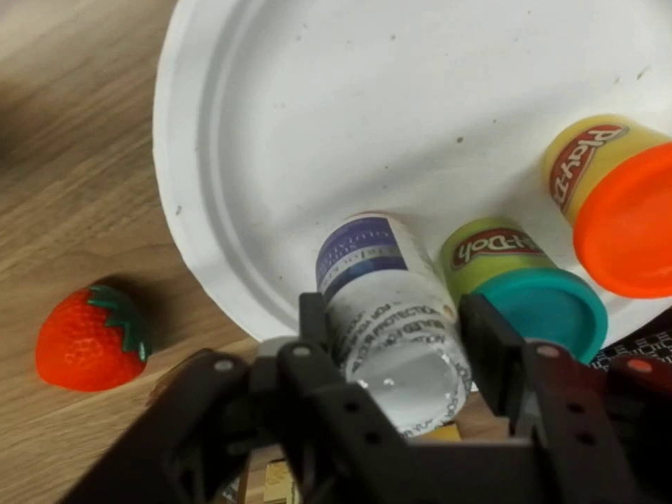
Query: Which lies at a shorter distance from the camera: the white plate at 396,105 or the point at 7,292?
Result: That's the white plate at 396,105.
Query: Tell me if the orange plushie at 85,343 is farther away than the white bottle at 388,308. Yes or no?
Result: Yes.
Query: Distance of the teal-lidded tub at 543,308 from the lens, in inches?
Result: Estimated at 7.0 in.
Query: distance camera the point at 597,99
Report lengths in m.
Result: It's about 0.192 m away.
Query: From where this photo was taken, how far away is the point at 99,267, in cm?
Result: 22.6 cm or so.
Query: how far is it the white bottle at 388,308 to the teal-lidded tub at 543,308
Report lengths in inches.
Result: Close to 2.4 in.
